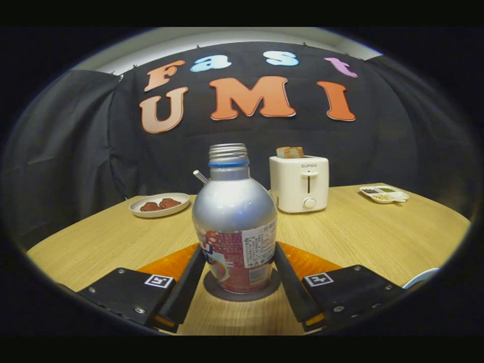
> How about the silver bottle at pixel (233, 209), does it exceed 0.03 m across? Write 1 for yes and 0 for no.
1
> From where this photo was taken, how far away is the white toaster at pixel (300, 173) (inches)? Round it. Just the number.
15
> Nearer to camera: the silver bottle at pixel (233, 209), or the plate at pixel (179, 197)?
silver bottle
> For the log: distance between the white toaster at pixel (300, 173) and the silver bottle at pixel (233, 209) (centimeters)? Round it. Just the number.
33
